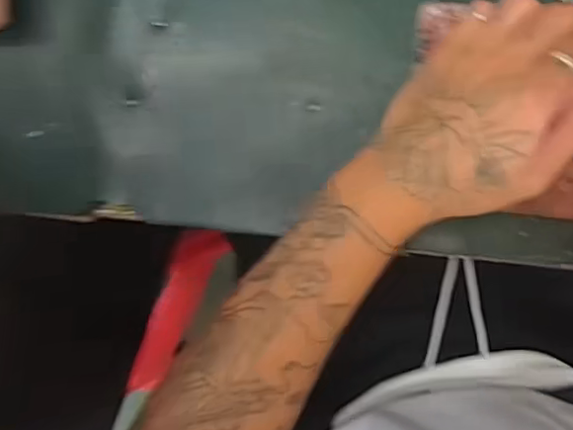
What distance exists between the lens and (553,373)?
0.478m

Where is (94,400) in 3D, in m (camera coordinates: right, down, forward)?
(-0.168, 0.163, 0.600)

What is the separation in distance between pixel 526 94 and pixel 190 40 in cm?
24.5

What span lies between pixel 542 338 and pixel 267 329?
1.324ft

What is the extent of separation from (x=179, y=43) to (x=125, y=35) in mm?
40

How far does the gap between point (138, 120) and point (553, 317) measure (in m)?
0.470

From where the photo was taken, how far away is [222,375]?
1.132 ft

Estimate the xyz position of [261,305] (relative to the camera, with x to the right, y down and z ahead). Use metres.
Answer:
(-0.011, 0.049, 0.343)

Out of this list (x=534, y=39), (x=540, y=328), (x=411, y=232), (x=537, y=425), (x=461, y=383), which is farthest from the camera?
(x=540, y=328)

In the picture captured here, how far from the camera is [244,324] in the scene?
0.347 meters

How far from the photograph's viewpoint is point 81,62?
426mm

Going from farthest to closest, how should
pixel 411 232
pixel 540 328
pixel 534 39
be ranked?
pixel 540 328, pixel 411 232, pixel 534 39

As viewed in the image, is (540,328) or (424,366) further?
(540,328)

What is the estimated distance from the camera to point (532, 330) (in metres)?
0.616

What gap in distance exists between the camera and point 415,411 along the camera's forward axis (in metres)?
0.443

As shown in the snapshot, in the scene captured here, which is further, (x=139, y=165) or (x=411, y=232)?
(x=139, y=165)

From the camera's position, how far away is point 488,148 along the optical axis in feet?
0.924

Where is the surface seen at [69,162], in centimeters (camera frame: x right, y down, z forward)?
(-15.0, -4.2, 43.5)

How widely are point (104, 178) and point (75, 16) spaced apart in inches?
4.67

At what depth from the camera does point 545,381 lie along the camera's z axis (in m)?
0.474

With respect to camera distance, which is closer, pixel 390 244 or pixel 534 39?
pixel 534 39

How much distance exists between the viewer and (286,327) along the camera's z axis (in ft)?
1.105

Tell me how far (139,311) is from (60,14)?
0.307 m
